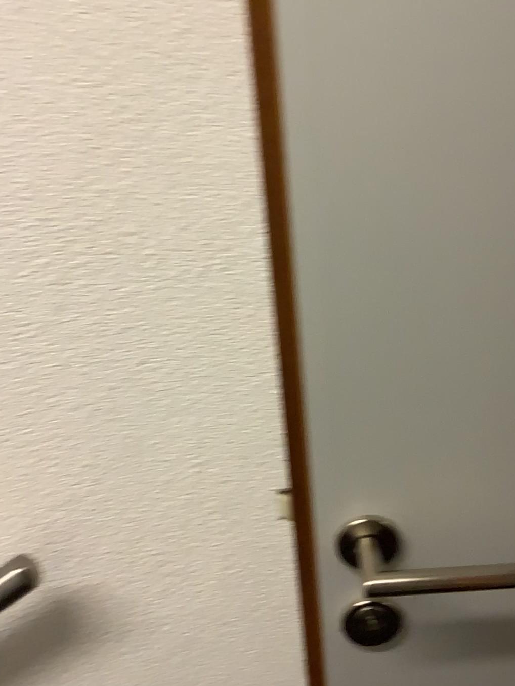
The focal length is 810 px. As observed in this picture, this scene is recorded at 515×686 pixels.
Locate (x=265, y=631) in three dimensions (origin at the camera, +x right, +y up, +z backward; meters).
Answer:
(0.01, -0.38, -1.09)

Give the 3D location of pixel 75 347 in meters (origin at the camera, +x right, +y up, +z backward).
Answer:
(-0.19, 0.00, -0.88)

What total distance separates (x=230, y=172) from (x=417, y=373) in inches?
12.5

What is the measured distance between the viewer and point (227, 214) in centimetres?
83

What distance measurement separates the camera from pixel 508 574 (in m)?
0.66

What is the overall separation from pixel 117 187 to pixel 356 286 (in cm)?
33

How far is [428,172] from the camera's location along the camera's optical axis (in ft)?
1.74

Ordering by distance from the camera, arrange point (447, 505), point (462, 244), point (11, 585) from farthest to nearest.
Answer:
point (11, 585)
point (447, 505)
point (462, 244)

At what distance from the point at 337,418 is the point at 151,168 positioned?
1.09ft

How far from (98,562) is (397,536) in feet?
1.57

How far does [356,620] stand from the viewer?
705 mm

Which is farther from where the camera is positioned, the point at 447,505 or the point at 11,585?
the point at 11,585

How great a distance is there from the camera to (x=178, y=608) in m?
1.05

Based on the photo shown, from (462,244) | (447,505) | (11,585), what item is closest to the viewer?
(462,244)

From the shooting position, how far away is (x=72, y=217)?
0.81m

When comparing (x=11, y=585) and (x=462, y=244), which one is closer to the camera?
(x=462, y=244)

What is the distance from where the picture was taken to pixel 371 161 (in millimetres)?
529

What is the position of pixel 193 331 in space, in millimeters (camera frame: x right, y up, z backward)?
(-69, 12, -877)

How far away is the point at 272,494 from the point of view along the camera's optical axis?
1.00 metres

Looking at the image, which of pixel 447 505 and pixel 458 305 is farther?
pixel 447 505

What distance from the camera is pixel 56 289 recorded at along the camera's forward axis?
84 centimetres

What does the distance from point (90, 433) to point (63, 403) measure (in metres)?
0.05

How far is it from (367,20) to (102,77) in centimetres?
34
